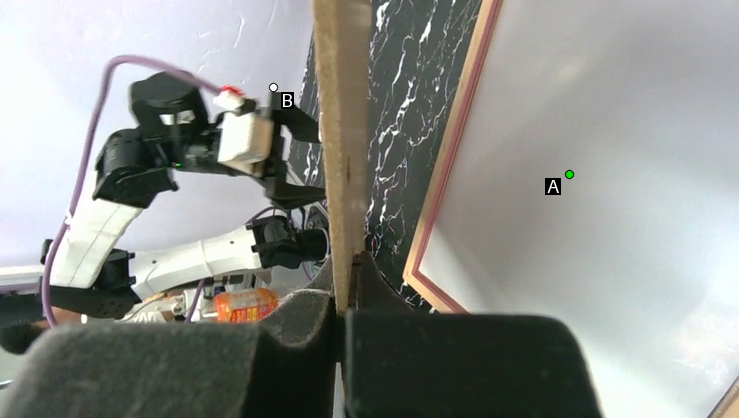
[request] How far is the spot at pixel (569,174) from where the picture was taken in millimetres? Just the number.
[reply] 343
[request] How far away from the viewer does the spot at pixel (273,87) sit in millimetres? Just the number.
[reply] 836
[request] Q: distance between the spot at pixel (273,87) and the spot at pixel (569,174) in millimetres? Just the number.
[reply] 679
